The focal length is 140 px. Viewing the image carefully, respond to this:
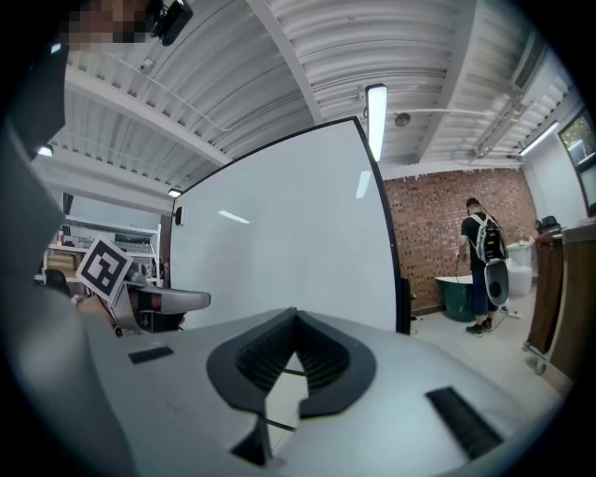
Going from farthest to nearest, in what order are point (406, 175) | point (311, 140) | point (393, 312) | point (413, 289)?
1. point (406, 175)
2. point (413, 289)
3. point (311, 140)
4. point (393, 312)

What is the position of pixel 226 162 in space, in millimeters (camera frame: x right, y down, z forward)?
(-1133, -1203, 1961)

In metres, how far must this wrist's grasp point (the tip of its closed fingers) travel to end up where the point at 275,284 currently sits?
0.36

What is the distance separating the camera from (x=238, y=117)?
1313 mm

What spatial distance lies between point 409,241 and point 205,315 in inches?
111.19

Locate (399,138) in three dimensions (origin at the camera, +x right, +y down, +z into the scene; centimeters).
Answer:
(167.1, -163.3, 172.5)

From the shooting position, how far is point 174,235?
2.380 ft

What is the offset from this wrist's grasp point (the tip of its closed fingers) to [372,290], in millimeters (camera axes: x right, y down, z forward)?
(212, 90, 236)

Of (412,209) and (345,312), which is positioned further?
(412,209)

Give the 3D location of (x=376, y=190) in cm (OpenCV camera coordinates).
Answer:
(23.1, -13.7, 36.7)

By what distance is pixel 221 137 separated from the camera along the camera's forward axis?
155.0cm

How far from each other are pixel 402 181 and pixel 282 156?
2729mm

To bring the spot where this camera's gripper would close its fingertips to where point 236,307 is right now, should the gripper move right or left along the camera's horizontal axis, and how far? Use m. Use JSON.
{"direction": "left", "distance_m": 0.233}

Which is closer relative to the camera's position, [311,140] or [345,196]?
[345,196]

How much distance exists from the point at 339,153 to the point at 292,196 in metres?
0.21

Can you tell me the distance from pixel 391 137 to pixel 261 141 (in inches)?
80.79

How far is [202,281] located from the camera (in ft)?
1.89

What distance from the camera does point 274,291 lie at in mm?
442

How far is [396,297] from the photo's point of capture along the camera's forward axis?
0.32 meters

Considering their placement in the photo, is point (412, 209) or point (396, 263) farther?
point (412, 209)

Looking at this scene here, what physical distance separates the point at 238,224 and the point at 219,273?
0.22 meters

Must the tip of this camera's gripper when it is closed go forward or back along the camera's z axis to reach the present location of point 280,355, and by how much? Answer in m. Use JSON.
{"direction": "back", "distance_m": 0.021}

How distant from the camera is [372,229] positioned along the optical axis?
1.186ft

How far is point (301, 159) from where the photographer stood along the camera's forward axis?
0.46 m

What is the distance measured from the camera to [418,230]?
2.00 meters

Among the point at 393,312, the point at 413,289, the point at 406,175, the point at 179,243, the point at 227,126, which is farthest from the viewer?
the point at 406,175

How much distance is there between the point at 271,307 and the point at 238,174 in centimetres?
55.3
